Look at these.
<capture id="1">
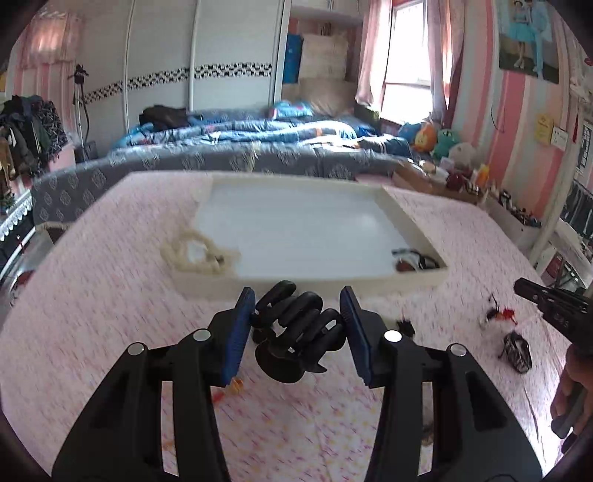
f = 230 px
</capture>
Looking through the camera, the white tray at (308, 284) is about 8.8 in away.
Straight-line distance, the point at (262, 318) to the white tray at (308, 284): 5.1 in.
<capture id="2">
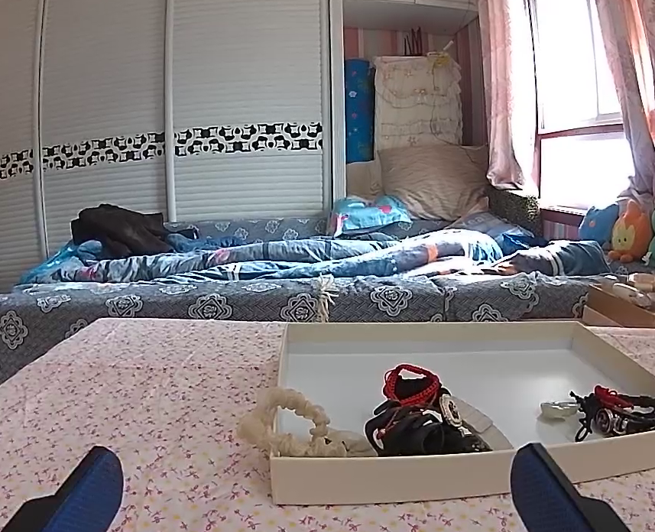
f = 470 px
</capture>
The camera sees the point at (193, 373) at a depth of 17.2 in.
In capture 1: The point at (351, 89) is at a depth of 85.6 in.
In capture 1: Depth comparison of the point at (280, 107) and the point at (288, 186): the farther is the point at (280, 107).
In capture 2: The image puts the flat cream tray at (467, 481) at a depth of 9.8 in.
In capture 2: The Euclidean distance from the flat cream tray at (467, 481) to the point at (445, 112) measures 114.3 in.
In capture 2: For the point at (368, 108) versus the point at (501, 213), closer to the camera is the point at (501, 213).
